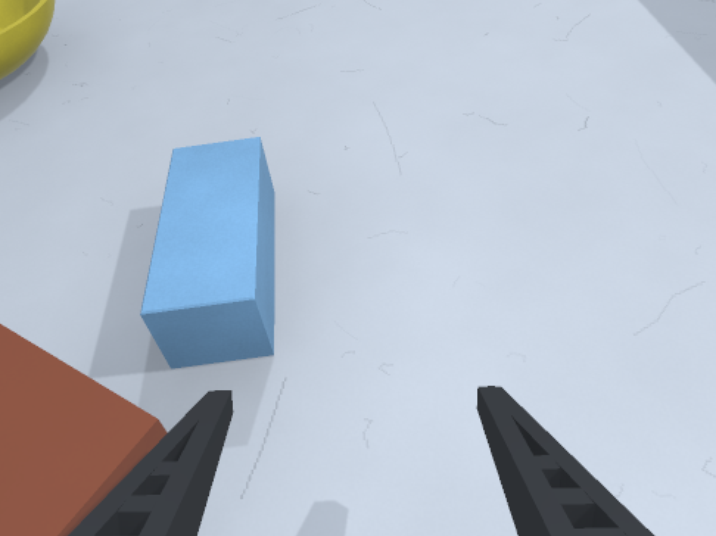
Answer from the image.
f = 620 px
Looking through the gripper camera, what's the vertical distance between the gripper's aim line and the block @ (214, 256)? A rough figure will do.
Target offset 0.01 m up.
Is the surface at (529, 337) left or right of the gripper, and by how much? A rough figure will do.
0.05 m to the right, more or less.
State the lateral offset of the block @ (214, 256) with respect to the gripper tips. A rough figure will do.
From here, 0.04 m to the left.
Estimate how far the surface at (221, 168) sits to the left or right of the gripper tips. A rough figure will do.
Around 0.04 m to the left.
Advance the TCP 0.03 m along its approach direction: would it remain short of the block @ (214, 256)?
Yes.
What forward advance puts the fingertips level with the surface at (221, 168)? A rough figure will do.
0.09 m ahead.
